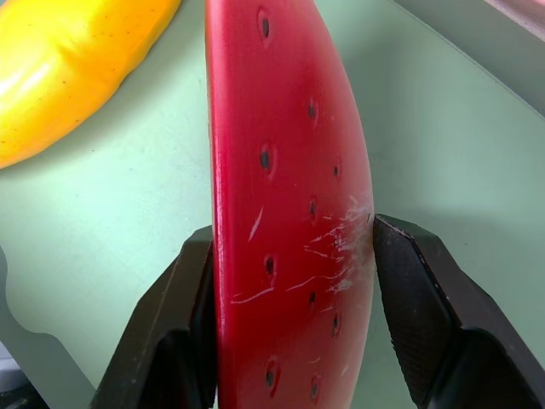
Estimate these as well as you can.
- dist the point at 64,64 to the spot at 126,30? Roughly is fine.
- 2 cm
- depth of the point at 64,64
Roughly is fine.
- 10 cm
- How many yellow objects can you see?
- One.
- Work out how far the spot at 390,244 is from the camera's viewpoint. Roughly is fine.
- 8 cm
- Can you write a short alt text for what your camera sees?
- Black gripper fingers around a toy watermelon slice
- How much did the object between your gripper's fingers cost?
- Can't tell from the photo.
